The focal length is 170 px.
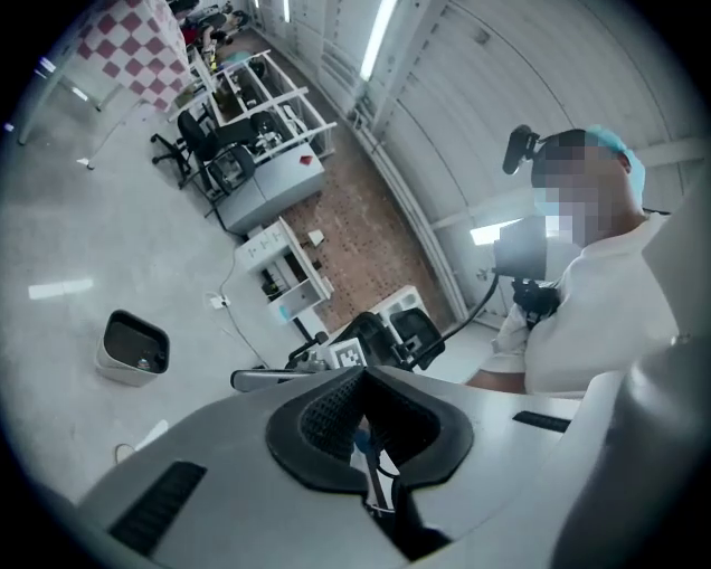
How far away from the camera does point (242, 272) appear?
1.771m

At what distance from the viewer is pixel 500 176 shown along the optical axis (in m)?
1.240

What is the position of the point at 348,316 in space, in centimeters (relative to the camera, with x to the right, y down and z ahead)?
(-11.8, 52.9, 271.1)

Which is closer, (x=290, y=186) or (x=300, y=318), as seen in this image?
(x=290, y=186)

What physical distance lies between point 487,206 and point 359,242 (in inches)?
71.63

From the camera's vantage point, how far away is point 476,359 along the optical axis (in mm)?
2001

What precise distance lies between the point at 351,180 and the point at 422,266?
74.40 inches

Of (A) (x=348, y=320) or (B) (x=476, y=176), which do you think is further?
(A) (x=348, y=320)

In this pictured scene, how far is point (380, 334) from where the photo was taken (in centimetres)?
79.6

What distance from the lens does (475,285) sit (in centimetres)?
249.5

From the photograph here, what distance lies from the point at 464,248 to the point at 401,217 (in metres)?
1.141

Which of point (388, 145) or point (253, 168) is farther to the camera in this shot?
point (388, 145)

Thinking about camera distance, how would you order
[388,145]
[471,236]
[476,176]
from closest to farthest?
1. [476,176]
2. [471,236]
3. [388,145]

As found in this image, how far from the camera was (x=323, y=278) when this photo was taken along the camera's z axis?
256.0 centimetres

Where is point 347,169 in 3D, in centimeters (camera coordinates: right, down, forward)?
(-14.5, -192.9, 251.3)

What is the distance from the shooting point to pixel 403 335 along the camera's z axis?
78.1 cm

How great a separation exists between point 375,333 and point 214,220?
2.205 metres

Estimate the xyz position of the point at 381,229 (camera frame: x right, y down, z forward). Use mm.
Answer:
(429, -902, 2680)

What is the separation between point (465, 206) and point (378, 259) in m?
1.507

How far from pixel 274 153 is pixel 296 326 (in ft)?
8.248

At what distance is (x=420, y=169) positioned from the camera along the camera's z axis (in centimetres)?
219.1

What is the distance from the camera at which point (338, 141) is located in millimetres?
2436

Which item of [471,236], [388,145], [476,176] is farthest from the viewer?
[388,145]
